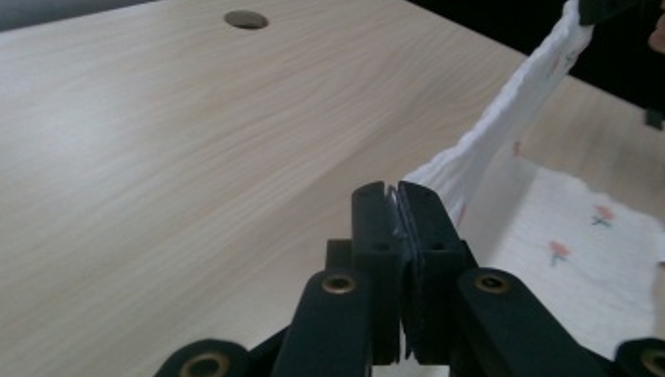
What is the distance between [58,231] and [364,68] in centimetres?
31.4

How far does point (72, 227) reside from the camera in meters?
0.249

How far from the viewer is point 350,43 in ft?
1.570

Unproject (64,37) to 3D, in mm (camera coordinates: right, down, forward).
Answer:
(-243, -137, 389)

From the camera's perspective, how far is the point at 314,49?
0.456m

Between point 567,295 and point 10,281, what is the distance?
32.7 centimetres

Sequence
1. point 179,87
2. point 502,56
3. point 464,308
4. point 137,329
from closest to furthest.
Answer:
point 464,308
point 137,329
point 179,87
point 502,56

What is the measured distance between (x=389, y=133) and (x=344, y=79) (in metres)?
0.089

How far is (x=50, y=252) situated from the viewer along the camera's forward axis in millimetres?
236

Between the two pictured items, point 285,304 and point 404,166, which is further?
point 404,166

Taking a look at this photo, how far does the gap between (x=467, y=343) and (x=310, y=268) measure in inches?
7.46

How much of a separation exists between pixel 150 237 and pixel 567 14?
0.301 m

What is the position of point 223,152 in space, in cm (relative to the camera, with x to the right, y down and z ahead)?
(-8.0, -2.6, 31.4)

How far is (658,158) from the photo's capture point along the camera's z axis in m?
0.412

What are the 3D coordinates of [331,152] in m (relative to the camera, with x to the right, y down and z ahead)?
(0.000, -0.028, 0.334)

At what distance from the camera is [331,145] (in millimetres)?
342

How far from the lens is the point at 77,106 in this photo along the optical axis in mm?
325

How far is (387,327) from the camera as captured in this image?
7.8cm

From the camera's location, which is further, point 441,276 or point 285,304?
point 285,304

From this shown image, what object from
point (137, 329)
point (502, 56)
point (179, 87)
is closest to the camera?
point (137, 329)

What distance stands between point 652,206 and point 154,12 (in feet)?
1.714

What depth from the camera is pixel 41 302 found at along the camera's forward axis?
215mm

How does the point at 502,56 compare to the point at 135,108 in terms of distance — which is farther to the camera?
the point at 502,56
